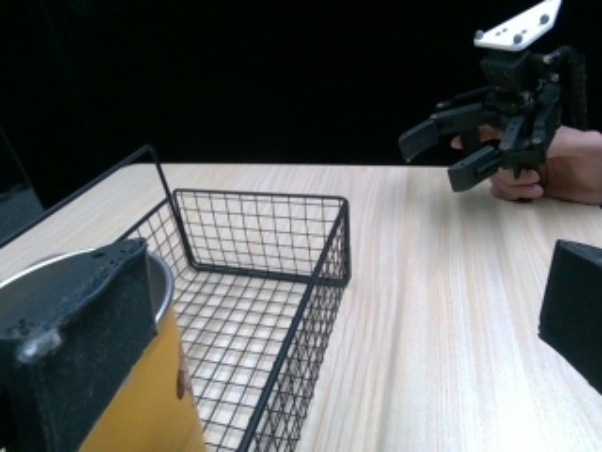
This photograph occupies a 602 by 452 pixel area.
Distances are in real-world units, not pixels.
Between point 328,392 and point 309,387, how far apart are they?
0.01 m

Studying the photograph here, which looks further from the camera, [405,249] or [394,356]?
[405,249]

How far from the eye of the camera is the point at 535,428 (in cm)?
21.4

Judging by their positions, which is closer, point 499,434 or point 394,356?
point 499,434

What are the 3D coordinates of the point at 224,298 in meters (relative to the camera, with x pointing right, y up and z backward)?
(-0.061, -0.059, -0.332)

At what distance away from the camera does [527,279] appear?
313mm

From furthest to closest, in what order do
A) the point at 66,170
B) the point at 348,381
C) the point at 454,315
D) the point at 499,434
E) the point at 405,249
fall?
the point at 66,170
the point at 405,249
the point at 454,315
the point at 348,381
the point at 499,434

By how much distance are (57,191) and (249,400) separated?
4.800ft

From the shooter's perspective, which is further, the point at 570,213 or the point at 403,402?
the point at 570,213

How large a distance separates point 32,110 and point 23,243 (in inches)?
43.04

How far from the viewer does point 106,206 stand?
0.51 meters

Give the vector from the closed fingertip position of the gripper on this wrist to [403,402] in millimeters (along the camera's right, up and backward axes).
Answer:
(48, -95, -123)

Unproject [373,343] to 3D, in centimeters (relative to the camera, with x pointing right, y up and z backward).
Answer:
(4.9, -8.0, -27.6)

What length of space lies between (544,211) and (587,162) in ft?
0.19

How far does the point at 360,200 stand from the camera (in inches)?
17.59

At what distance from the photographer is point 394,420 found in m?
0.23

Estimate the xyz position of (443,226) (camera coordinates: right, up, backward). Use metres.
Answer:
(0.136, -0.001, -0.387)

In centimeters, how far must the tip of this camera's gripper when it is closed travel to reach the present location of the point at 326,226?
29.6

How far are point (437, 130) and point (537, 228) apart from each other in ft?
0.42

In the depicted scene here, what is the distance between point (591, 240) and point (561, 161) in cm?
7.7

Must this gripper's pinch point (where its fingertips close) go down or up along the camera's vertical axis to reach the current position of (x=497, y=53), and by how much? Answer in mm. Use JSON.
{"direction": "up", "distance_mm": 154}

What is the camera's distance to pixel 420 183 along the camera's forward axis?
1.531 ft

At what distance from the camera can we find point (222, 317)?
314 mm

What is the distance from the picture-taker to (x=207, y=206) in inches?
18.55

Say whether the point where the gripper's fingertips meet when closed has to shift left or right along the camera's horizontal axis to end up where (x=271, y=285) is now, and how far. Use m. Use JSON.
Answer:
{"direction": "left", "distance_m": 0.036}

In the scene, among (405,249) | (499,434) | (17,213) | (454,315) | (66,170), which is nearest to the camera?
(499,434)

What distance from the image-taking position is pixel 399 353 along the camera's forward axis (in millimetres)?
267
